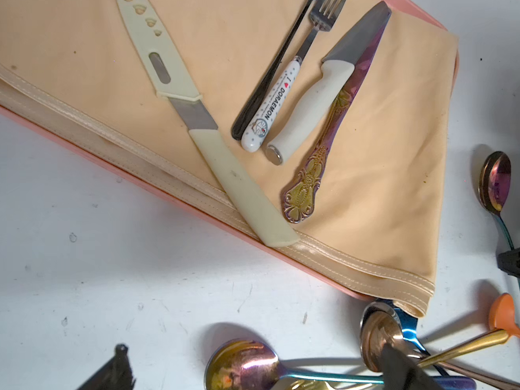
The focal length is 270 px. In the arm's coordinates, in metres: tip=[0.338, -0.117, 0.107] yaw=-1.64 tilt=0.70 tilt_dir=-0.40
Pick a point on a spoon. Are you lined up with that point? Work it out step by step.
Spoon: at (494, 182)
Going straight down, the gripper lands at: (221, 315)
Error right in the image ~ 0.258 m
Error up in the image ~ 0.105 m
Image right, in the arm's axes = (cos(yaw), sin(yaw)) = (cos(-1.64), sin(-1.64)) = (-0.069, -0.998)
Image up, in the arm's axes = (-sin(yaw), cos(yaw)) = (0.998, -0.069)
Move = error right * image right + error up * image up = 0.258 * (-0.069, -0.998) + 0.105 * (0.998, -0.069) = (0.087, -0.265) m
Target = tip + move = (0.338, -0.117) + (0.087, -0.265) = (0.425, -0.382) m
Length of the move = sqrt(0.087**2 + (-0.265)**2) = 0.279 m
Lined up (within 0.02 m)? 0.279 >= 0.02, so no
